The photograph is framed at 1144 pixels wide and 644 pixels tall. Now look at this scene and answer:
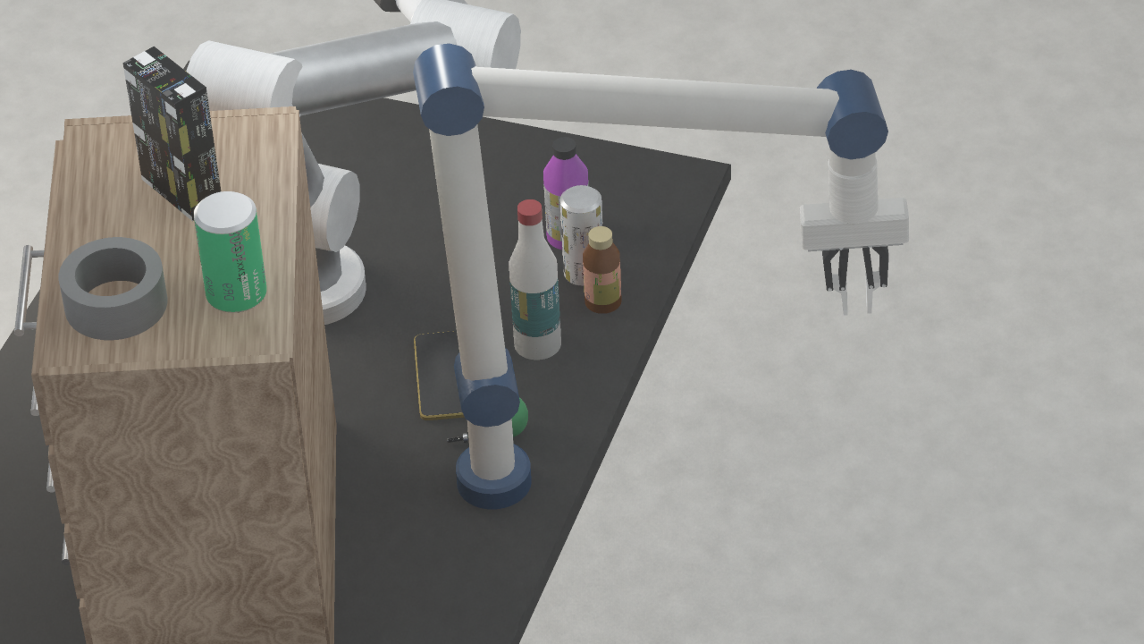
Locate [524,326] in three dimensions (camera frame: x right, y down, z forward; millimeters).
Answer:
(-60, 5, 4282)

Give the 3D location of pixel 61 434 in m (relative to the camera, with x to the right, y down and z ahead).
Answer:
(-0.547, 0.120, 3.659)

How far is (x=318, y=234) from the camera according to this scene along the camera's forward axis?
4.268 meters

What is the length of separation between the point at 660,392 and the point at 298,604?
62.21 inches

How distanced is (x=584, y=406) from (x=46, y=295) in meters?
0.811

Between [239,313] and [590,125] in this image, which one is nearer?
[239,313]

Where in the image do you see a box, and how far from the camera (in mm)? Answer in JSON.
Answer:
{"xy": [172, 130], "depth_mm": 3689}

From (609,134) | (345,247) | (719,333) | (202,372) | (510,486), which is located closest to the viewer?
(202,372)

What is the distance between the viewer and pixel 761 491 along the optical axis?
5198 mm

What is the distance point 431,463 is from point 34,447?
1.630ft

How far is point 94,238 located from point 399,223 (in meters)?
0.820

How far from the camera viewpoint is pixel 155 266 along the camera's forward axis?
11.954 feet

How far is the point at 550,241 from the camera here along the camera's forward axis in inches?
176.04

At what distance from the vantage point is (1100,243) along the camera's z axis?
5573 millimetres

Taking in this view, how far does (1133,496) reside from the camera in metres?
5.162

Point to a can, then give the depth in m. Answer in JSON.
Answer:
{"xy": [577, 227], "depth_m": 4.339}

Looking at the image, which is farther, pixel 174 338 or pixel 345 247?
pixel 345 247

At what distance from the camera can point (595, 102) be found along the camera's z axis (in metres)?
3.742

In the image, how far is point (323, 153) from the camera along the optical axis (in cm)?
462.4
